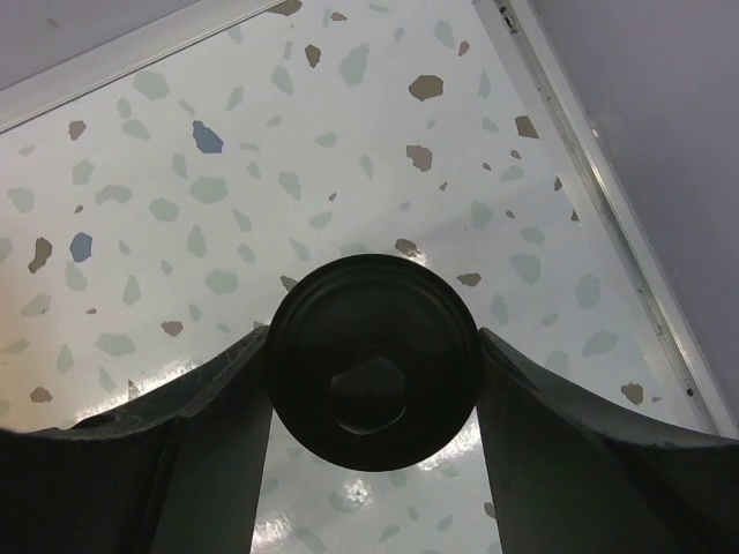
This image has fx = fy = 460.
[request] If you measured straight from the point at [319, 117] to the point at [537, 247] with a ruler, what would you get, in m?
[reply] 0.140
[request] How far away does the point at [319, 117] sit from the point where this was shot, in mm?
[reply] 248
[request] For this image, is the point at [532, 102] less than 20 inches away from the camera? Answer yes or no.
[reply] yes
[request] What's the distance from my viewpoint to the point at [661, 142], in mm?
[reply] 245
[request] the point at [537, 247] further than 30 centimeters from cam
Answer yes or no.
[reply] no
